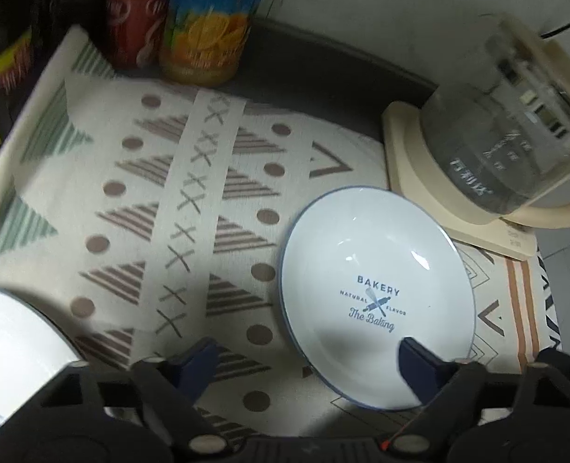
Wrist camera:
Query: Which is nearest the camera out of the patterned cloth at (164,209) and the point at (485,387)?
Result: The point at (485,387)
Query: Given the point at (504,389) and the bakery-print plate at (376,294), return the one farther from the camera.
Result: The bakery-print plate at (376,294)
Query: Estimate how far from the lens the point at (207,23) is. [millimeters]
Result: Approximately 244 mm
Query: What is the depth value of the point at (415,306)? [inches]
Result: Approximately 10.9 in
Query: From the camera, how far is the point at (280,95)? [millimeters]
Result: Approximately 333 mm
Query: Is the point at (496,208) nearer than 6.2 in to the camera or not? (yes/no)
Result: No
